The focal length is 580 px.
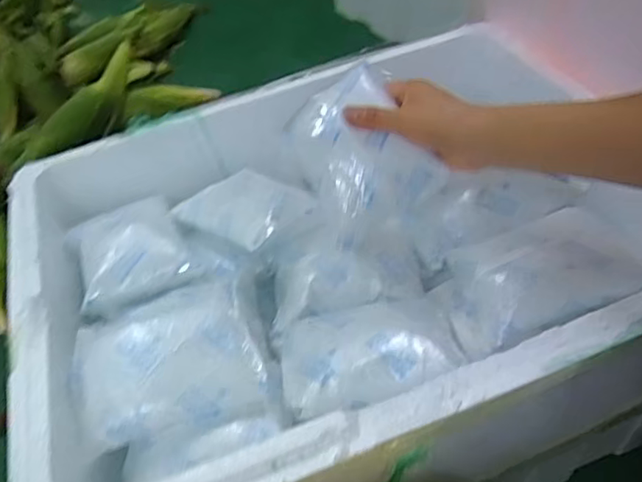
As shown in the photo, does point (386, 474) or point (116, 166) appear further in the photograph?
point (116, 166)

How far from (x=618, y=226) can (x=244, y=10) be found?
1424 mm

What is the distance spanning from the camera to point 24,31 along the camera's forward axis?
54.01 inches

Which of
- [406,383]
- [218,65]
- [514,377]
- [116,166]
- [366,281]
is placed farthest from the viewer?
[218,65]

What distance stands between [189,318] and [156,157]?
0.26m

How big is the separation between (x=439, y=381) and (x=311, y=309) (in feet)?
0.59

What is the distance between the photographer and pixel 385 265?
0.58m

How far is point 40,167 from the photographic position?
647mm

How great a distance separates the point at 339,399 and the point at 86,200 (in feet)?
1.29

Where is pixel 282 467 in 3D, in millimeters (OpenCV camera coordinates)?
(-25, 145, 375)

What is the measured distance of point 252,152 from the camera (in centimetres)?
69.3

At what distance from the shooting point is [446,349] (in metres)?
0.47

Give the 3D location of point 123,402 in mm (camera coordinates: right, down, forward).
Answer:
(-154, 125, 453)

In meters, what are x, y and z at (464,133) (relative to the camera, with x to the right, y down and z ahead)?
(0.117, -0.087, 0.475)

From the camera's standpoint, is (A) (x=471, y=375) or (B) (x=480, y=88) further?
(B) (x=480, y=88)

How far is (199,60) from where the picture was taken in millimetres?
1463

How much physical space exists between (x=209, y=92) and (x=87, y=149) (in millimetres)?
608

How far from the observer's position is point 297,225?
609 millimetres

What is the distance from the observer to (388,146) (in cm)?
52.4

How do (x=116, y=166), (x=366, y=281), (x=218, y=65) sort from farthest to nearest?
(x=218, y=65) → (x=116, y=166) → (x=366, y=281)

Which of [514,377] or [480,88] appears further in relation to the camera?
[480,88]

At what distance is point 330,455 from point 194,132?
417mm

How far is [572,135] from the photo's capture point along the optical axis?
1.393ft
